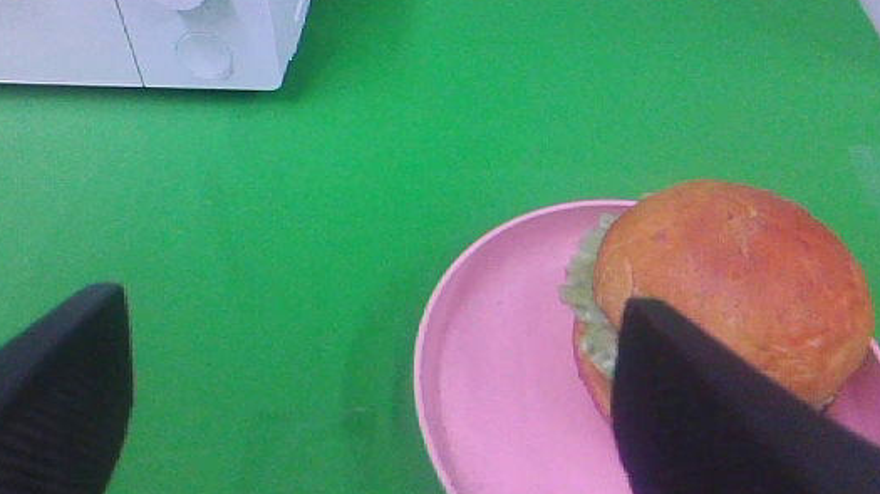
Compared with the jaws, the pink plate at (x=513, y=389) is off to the right.
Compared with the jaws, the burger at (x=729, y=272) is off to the right.
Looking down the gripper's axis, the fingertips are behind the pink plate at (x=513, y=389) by 22.2 cm.
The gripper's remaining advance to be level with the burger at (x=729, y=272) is 16.7 cm.
